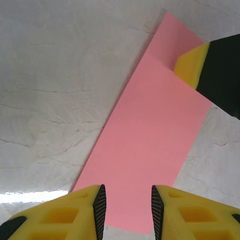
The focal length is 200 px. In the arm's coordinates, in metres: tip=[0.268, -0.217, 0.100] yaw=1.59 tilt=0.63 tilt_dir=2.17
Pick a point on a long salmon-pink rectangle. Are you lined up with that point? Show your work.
Long salmon-pink rectangle: at (152, 140)
Where the gripper would land if lowered straight down: (76, 153)
Error right in the picture ≈ 0.078 m
Error up in the picture ≈ 0.002 m
Picture right, in the arm's axes = (cos(yaw), sin(yaw)) = (cos(1.59), sin(1.59)) = (-0.019, 1.000)
Picture up, in the arm's axes = (-sin(yaw), cos(yaw)) = (-1.000, -0.019)
Move = error right · picture right + error up · picture up = 0.078 · (-0.019, 1.000) + 0.002 · (-1.000, -0.019) = (-0.003, 0.078) m
Goal = tip + move = (0.268, -0.217) + (-0.003, 0.078) = (0.265, -0.139) m
Length of the move = √((-0.003)² + 0.078²) = 0.078 m
Lined up (within 0.02 m)? 0.078 ≥ 0.02, so no
